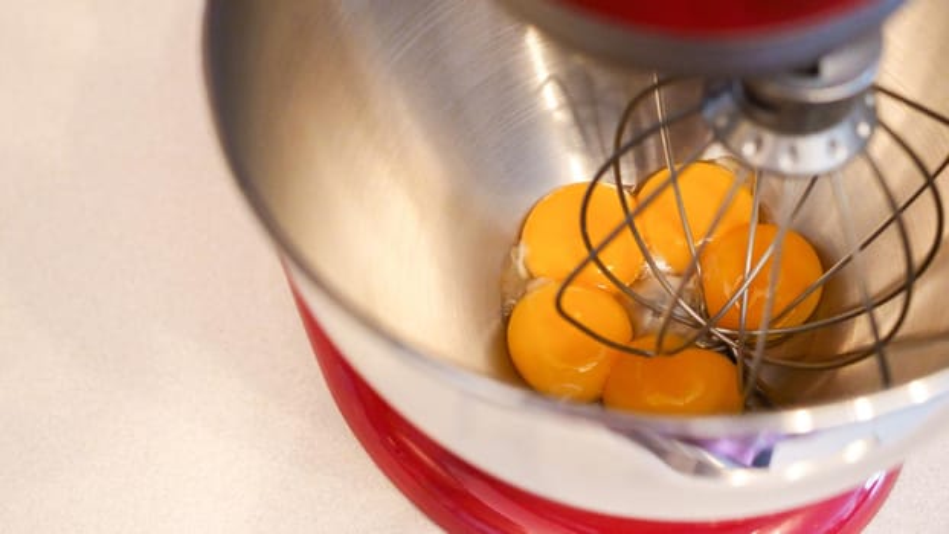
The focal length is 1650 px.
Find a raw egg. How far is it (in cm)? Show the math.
Location: (673, 382)
Edge pixels: (608, 377), (737, 385)
Apparent size = √((737 − 608)² + (385 − 377)²) = 129 px
Actual size ≈ 3.9 cm
Distance = focal length × actual size ÷ apparent size = 1650 × 3.9 ÷ 129 = 49.9 cm
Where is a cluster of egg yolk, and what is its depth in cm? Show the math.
Location: (626, 263)
Edge pixels: (507, 339), (803, 238)
Apparent size = √((803 − 507)² + (339 − 238)²) = 313 px
Actual size ≈ 9.8 cm
Distance = focal length × actual size ÷ apparent size = 1650 × 9.8 ÷ 313 = 51.7 cm
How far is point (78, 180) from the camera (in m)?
0.576
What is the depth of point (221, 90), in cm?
42.6
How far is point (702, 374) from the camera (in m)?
0.492
